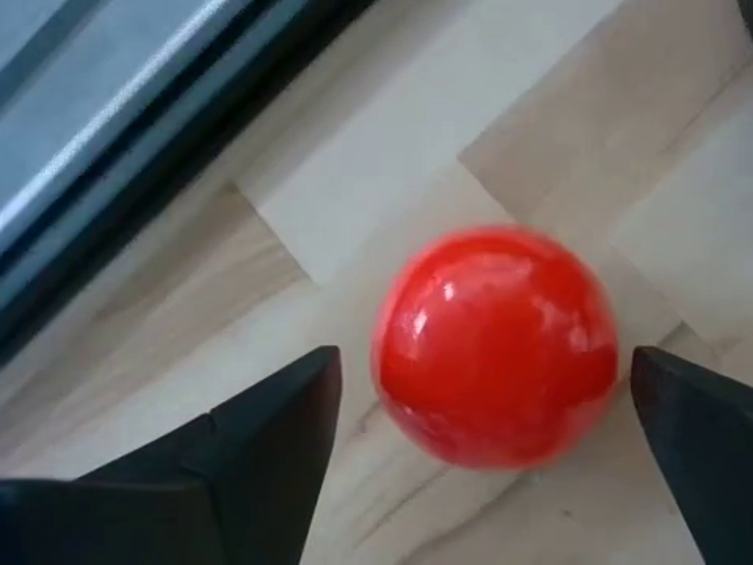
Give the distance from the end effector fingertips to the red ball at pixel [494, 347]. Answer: 8 millimetres.
